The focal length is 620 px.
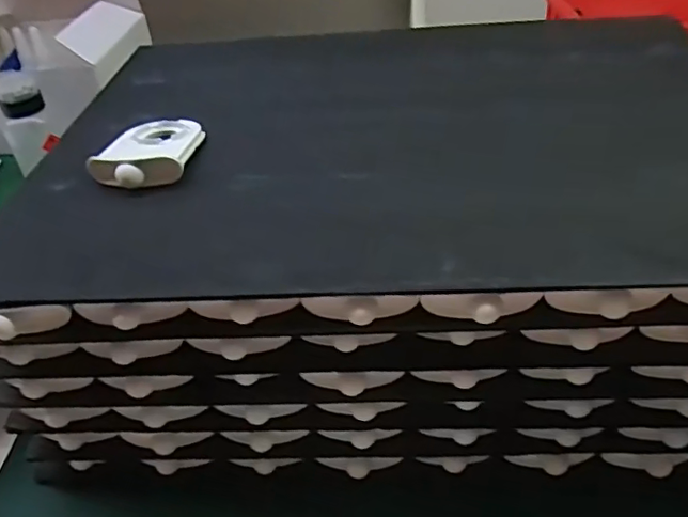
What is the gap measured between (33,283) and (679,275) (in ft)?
1.053

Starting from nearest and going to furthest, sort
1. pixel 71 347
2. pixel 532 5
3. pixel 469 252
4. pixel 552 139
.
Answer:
pixel 469 252 < pixel 71 347 < pixel 552 139 < pixel 532 5

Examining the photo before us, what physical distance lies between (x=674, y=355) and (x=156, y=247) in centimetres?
28.3

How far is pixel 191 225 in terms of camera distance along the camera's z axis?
0.354 meters

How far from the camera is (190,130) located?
0.422 m

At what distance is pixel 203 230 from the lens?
1.139ft

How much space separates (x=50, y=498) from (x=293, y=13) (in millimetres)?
1560

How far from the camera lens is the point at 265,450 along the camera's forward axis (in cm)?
37.3

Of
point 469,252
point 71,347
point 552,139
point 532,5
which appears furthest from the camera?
point 532,5

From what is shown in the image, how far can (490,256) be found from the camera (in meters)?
0.301

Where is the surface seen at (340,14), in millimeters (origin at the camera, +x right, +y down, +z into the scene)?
(-11, -704, 1783)

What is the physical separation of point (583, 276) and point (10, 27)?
93.2 centimetres

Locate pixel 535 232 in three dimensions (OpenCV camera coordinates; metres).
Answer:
(0.098, -0.013, 0.315)

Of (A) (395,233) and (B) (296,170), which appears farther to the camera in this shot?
(B) (296,170)

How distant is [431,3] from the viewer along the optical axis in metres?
1.233

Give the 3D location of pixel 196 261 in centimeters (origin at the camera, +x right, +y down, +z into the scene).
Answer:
(-7.7, 0.1, 32.3)

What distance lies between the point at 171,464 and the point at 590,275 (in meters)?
0.282

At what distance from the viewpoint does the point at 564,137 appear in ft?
1.266

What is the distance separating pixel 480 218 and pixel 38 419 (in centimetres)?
28.1

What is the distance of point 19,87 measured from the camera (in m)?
0.701

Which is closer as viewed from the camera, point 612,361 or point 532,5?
point 612,361

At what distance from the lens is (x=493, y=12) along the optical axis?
43.73 inches

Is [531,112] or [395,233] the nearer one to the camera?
[395,233]
